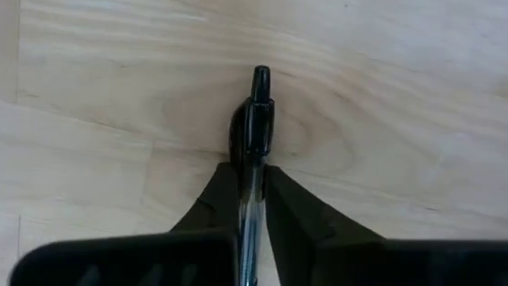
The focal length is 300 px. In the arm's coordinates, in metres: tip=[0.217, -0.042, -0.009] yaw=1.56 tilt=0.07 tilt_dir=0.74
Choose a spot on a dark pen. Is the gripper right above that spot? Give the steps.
Dark pen: pixel (252, 131)
Spot straight below the gripper: (254, 172)
Offset right in the picture: about -0.002 m
Offset up in the picture: about 0.019 m
Picture right, in the arm's axes = (cos(yaw), sin(yaw)) = (cos(1.56), sin(1.56)) = (0.011, 1.000)
Picture up, in the arm's axes = (-sin(yaw), cos(yaw)) = (-1.000, 0.011)
Move = offset right * picture right + offset up * picture up = -0.002 * (0.011, 1.000) + 0.019 * (-1.000, 0.011) = (-0.019, -0.002) m
New position = tip + move = (0.217, -0.042) + (-0.019, -0.002) = (0.198, -0.044) m
Length of the move = sqrt((-0.019)^2 + (-0.002)^2) = 0.019 m
Lined up (within 0.02 m)? 0.019 < 0.02, so yes
